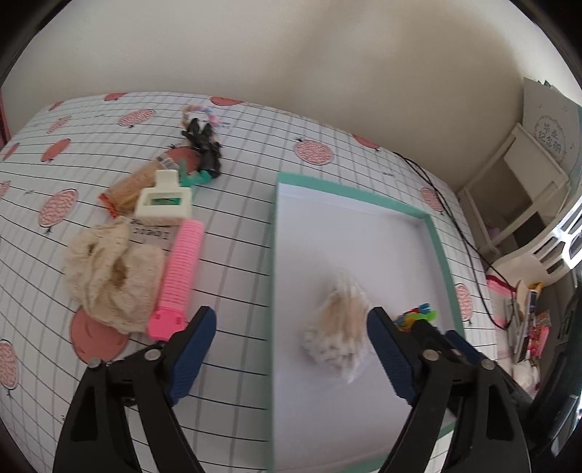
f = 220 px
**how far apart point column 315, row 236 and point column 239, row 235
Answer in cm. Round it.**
around 8 cm

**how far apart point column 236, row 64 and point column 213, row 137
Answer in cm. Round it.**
around 23 cm

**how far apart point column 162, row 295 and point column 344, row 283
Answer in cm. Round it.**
around 14 cm

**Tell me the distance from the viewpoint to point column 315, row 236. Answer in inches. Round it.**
around 9 in

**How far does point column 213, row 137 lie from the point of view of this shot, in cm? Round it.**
around 26 cm

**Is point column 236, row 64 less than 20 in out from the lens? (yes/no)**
yes

